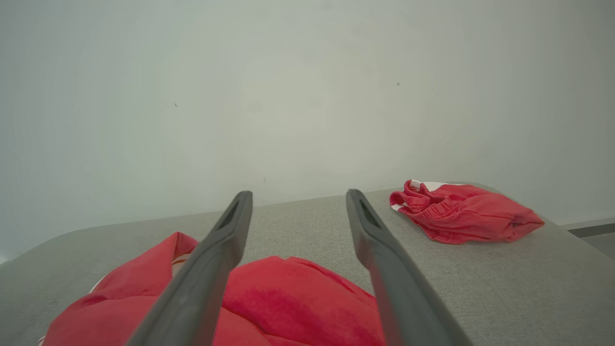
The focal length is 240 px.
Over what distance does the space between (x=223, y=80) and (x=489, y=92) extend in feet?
2.156

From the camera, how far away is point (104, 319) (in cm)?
19.1

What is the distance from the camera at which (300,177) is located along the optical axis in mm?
671

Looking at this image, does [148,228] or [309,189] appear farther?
[309,189]

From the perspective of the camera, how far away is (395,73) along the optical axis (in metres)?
0.561

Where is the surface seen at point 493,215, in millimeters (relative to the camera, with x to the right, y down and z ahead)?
(229, 31, 286)

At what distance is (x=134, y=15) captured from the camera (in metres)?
0.539

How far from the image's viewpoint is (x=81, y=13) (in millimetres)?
538

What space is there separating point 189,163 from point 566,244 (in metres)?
0.789

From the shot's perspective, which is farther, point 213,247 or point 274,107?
point 274,107

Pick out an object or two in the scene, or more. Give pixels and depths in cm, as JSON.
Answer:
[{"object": "red cloth", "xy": [298, 298], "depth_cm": 23.1}]

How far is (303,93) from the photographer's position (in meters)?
0.588

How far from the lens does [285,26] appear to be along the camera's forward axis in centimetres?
53.6

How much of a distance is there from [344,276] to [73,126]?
2.810ft

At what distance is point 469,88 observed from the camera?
56.4 centimetres

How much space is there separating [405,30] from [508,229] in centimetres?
47.8

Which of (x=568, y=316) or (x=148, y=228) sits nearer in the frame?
(x=568, y=316)

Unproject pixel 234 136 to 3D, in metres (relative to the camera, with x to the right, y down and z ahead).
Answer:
(-0.201, -0.147, 0.636)
